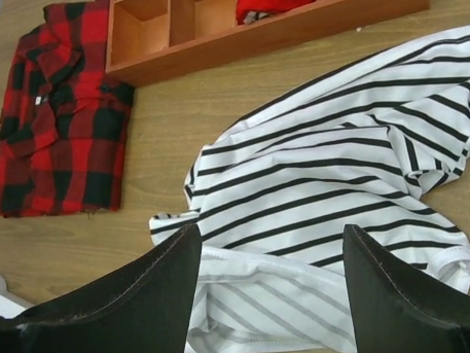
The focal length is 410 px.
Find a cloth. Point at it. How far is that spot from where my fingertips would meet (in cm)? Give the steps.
Where the fingertips would meet: at (270, 234), depth: about 14.9 cm
Cloth: at (65, 112), depth: about 50.1 cm
Ahead = object depth - fingertip depth = 50.1 - 14.9 = 35.2 cm
Right of the fingertips: about -27.1 cm
Down from the fingertips: about -10.5 cm
Total distance = sqrt(ahead^2 + right^2 + down^2) = sqrt(35.2^2 + (-27.1)^2 + (-10.5)^2) = 45.6 cm
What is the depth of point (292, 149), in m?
0.329
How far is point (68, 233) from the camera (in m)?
0.510
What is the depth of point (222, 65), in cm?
44.9
